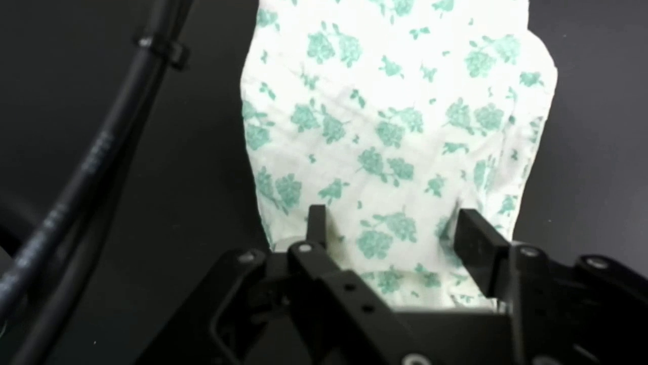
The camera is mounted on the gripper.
So how far away from us is pixel x=299, y=116 in this picture? 17.2 cm
What's the distance to pixel x=272, y=33 from the camera position? 16.7 cm
Let me know the depth of pixel x=565, y=140. 19.6 cm
Need depth of pixel x=213, y=334 from the camera. 8.4 cm
Determine whether pixel x=544, y=166 is located at a distance greater than 10 cm from the camera. yes
How far back from the lens is pixel x=1, y=63? 23.0 cm
